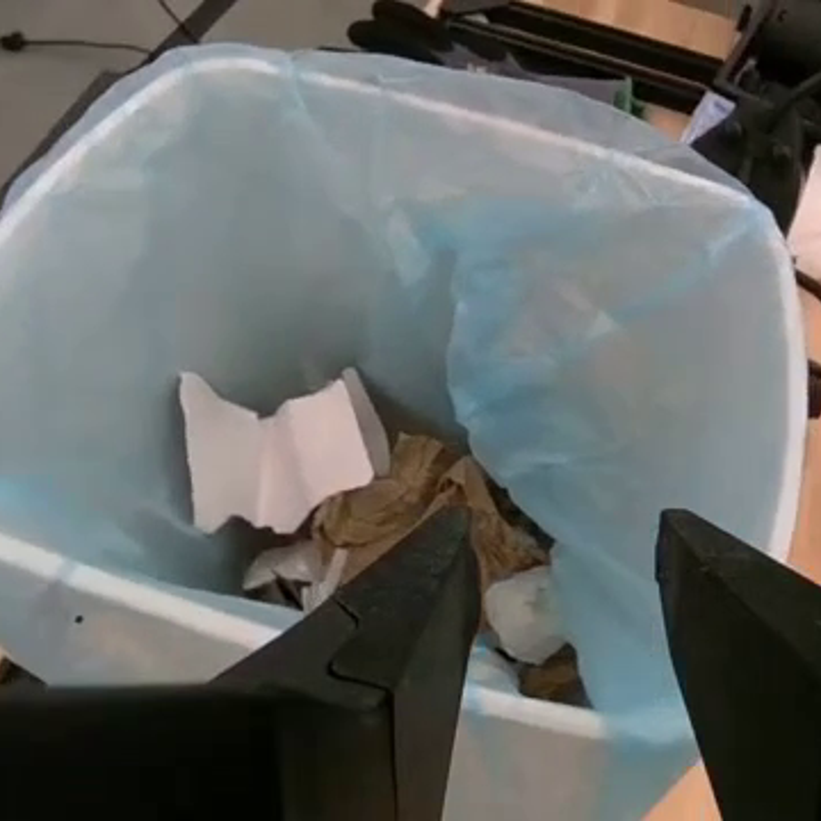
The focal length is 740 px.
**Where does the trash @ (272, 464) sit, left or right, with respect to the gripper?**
left

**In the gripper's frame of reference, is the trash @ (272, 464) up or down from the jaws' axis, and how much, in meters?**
down: 0.073 meters

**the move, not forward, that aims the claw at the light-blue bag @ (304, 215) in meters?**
left: 0.088 meters, then up: 0.033 meters

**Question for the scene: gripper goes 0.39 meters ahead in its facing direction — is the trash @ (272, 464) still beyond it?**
no

